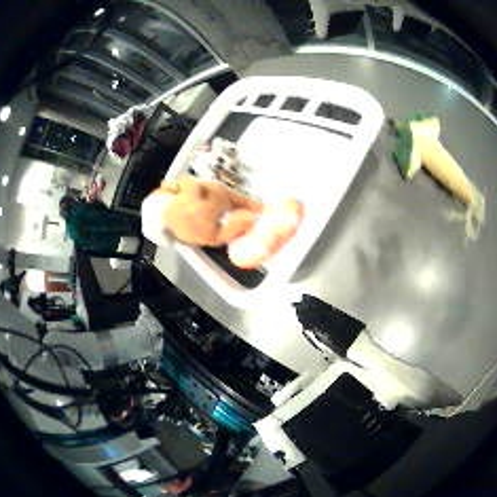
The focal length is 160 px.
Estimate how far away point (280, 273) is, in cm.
17.7
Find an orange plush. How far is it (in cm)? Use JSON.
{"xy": [199, 212], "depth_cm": 17.8}
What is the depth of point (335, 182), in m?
0.158
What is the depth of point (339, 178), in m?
0.156
